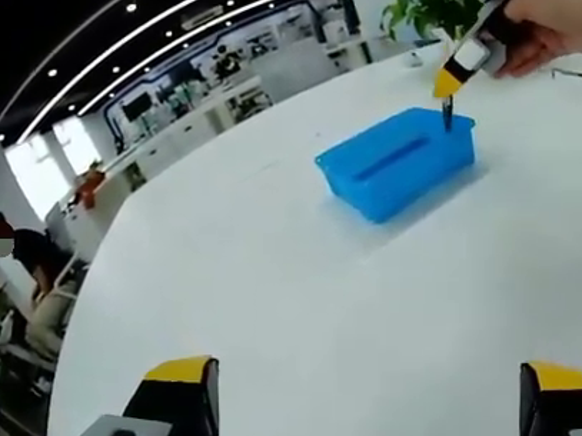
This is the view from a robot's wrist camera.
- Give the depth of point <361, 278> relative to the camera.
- It's roughly 260 mm from the lens.
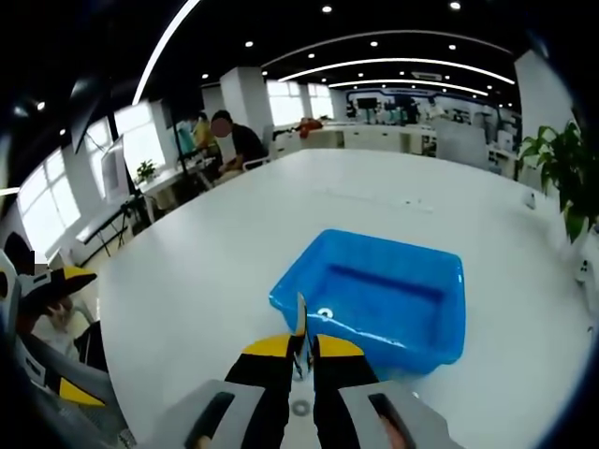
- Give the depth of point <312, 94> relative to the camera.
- It's roughly 4950 mm from the lens.
